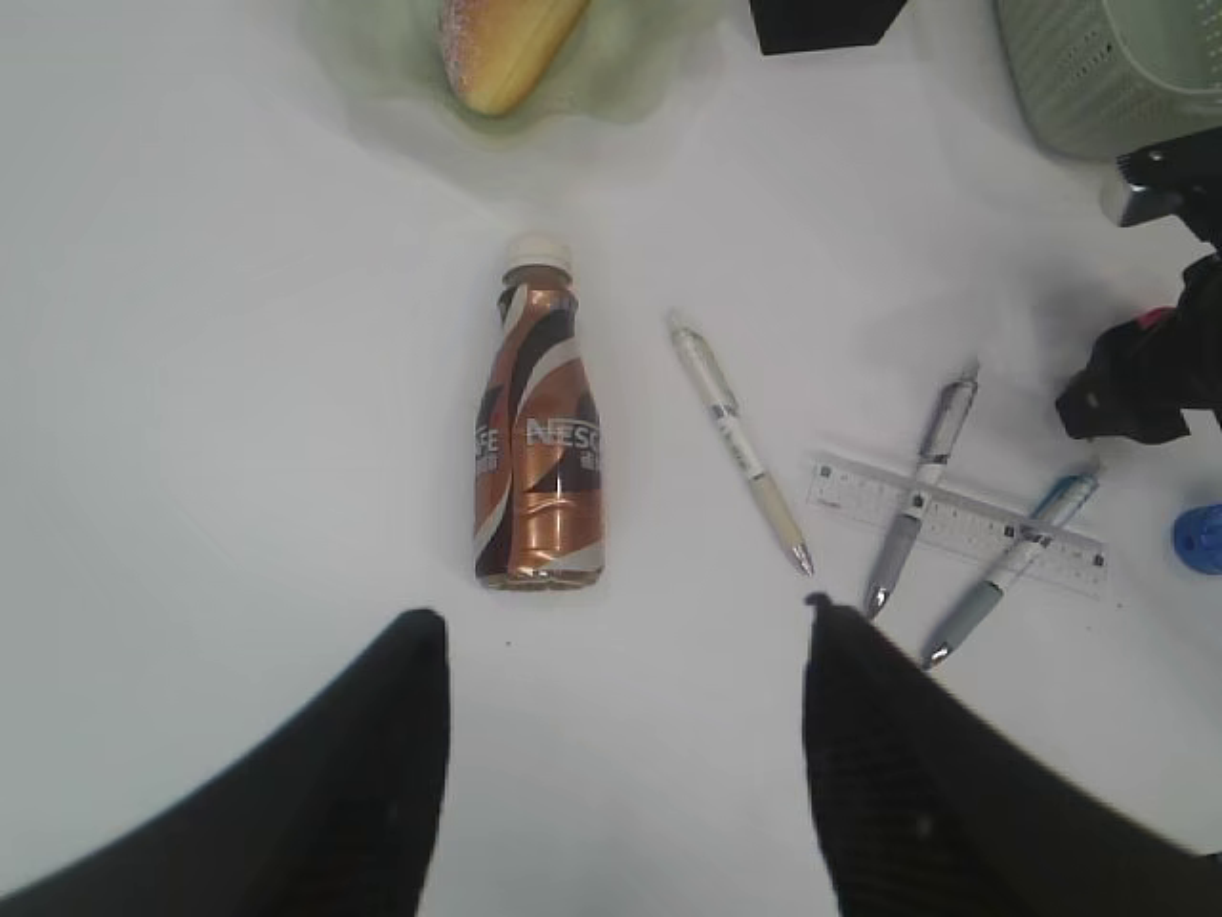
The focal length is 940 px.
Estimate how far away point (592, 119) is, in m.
0.499
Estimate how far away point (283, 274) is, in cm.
45.5
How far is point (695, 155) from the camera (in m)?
0.506
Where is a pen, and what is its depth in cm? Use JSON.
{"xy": [694, 352], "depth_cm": 47.2}
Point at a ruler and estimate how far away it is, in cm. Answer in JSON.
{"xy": [974, 530], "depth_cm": 48.3}
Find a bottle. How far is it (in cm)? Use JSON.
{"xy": [537, 425], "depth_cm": 40.4}
